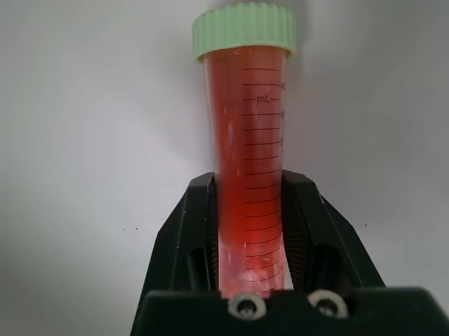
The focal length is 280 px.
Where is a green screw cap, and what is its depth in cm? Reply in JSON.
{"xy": [240, 24], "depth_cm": 7.2}
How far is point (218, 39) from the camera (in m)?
0.074
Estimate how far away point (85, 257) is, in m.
0.133
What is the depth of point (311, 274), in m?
0.068
